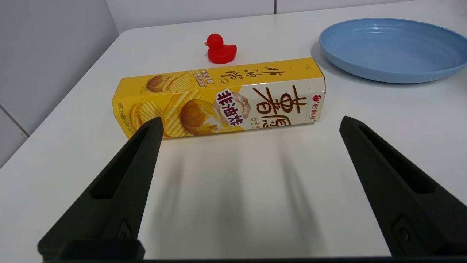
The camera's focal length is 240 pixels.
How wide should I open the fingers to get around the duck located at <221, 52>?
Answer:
1.4 inches
